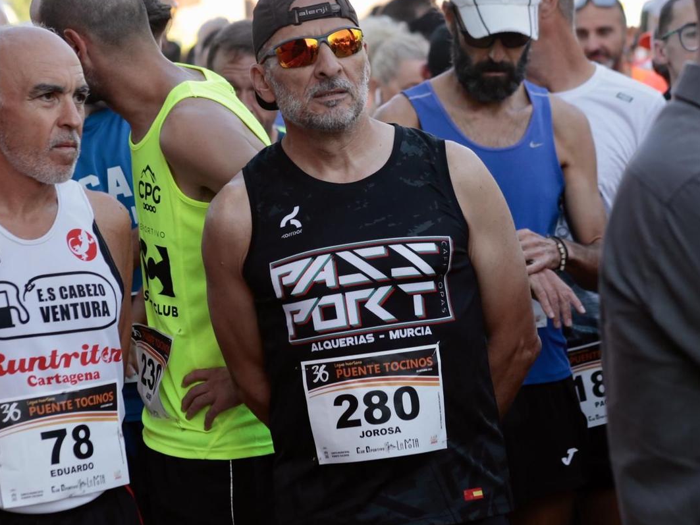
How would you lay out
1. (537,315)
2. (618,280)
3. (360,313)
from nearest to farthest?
(618,280) < (360,313) < (537,315)

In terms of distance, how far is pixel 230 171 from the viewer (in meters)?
8.86

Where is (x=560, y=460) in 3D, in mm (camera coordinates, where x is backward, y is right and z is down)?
(-9794, 665, 625)

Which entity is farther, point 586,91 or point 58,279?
point 586,91

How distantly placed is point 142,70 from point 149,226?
50 centimetres

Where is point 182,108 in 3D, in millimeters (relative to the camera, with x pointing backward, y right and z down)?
(-9110, -490, -451)

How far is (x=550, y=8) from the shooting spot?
38.5 feet

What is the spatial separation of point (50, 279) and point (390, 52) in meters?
9.49

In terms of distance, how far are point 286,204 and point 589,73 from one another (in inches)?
155

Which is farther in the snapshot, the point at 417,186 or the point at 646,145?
the point at 417,186

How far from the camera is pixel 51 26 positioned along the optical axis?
31.9 feet

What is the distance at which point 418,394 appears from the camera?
7786 mm

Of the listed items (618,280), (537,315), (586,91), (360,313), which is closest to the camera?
(618,280)

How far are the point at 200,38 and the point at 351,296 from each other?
49.2 ft

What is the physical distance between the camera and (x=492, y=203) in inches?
323

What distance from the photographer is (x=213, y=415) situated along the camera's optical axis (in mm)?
8947

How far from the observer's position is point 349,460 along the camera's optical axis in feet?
25.4

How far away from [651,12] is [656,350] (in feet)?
45.8

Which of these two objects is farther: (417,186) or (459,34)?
(459,34)

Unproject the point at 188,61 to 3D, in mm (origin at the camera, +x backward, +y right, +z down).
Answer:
(-23744, -1236, -1533)

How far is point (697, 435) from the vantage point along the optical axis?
17.6 ft

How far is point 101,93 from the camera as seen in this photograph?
957 centimetres

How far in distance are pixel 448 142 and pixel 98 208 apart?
3.21 feet
